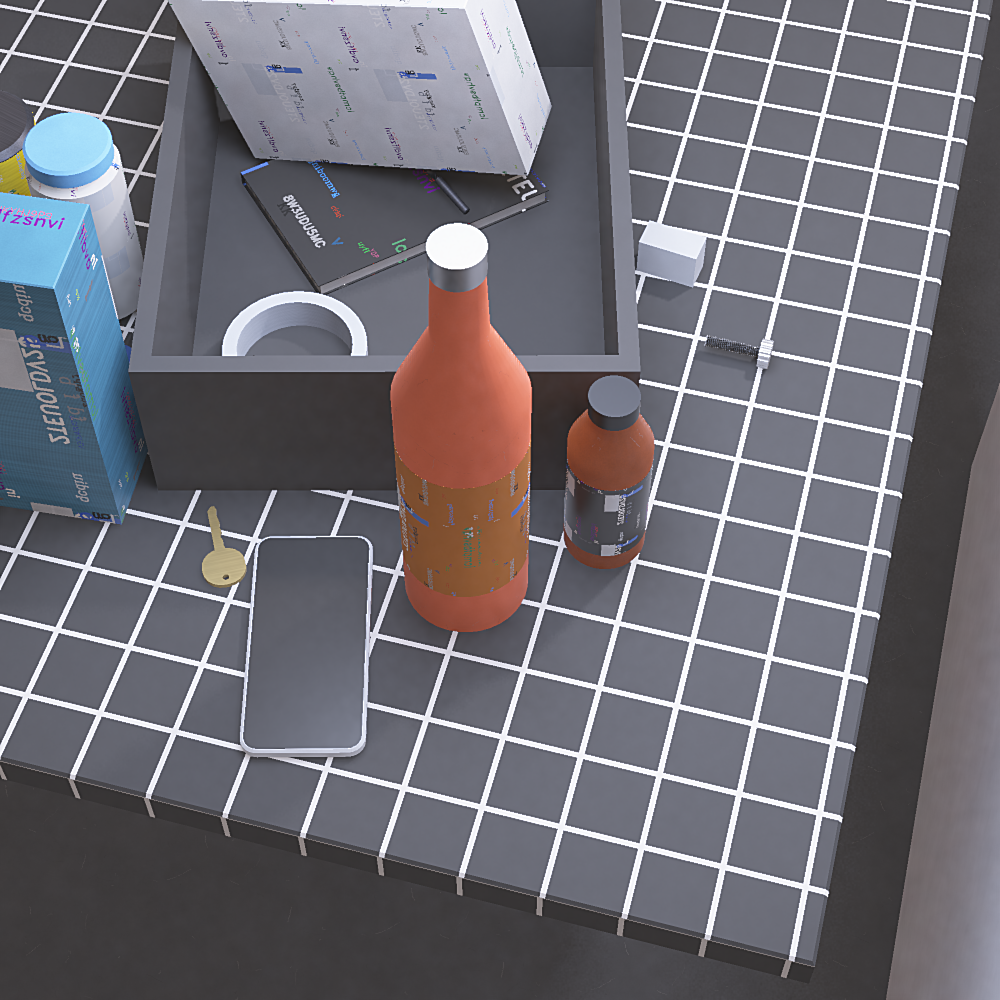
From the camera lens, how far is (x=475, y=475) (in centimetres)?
103.1

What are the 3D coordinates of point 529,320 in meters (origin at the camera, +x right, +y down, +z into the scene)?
(0.020, -0.121, 1.300)

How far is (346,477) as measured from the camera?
47.70 inches

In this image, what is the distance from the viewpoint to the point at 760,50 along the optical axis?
1458 millimetres

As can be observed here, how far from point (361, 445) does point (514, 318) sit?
17.6 centimetres

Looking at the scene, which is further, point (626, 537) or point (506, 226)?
point (506, 226)

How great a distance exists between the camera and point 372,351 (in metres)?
1.285

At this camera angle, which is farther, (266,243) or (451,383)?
(266,243)

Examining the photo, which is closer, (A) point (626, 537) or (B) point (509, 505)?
(B) point (509, 505)

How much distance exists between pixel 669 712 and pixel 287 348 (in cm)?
36.6

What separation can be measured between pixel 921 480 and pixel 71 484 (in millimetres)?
1345

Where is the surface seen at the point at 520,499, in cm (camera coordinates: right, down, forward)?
(1.2, 0.0, 108.0)

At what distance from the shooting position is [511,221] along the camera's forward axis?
1353 millimetres

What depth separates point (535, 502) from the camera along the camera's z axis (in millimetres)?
1218

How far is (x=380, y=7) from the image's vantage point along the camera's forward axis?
46.90 inches

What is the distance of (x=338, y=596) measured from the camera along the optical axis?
116.8cm

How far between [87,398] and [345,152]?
1.061 ft
